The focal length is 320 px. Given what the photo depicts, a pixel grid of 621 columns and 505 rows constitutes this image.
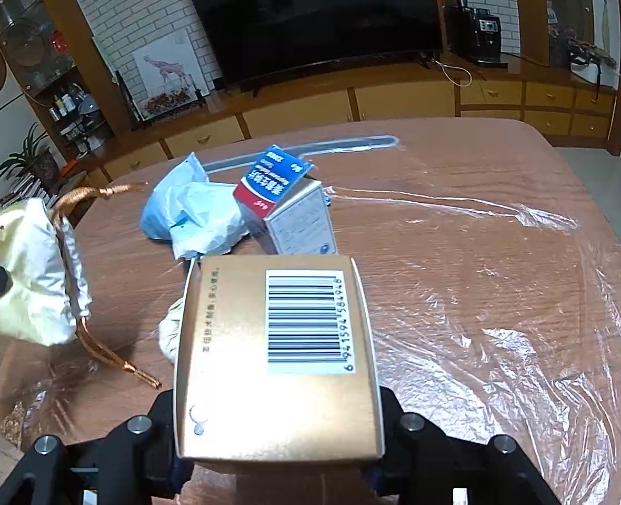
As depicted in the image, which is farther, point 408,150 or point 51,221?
point 408,150

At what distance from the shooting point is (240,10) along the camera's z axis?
1290 mm

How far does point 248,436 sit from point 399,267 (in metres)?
0.200

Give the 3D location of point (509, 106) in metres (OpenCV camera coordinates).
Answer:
(1.171, -0.875, 1.495)

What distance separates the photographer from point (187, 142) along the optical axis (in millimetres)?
1637

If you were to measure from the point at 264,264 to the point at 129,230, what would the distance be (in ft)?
1.149

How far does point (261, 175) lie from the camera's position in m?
0.208

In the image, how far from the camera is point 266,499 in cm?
14.4

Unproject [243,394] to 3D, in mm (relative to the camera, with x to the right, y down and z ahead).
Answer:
(-14, 31, 65)

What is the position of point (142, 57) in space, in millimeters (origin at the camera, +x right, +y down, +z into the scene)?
(-1051, -1333, 1649)

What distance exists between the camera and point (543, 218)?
9.59 inches

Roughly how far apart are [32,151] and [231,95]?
1315mm

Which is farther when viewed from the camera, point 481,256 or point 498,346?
point 481,256

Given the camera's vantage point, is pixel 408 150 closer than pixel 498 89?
Yes

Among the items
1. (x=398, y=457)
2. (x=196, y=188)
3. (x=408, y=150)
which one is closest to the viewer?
(x=398, y=457)

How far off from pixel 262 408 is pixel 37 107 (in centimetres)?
260.3

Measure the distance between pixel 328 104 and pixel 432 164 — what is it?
1.384m

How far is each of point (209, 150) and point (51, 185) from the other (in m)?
1.717

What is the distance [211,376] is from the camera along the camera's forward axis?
0.068 metres

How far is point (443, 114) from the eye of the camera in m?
1.569

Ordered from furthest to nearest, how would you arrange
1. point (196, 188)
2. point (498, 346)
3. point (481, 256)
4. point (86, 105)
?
point (86, 105) > point (196, 188) > point (481, 256) > point (498, 346)

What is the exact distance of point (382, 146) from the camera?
365 mm

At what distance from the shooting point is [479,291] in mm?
211
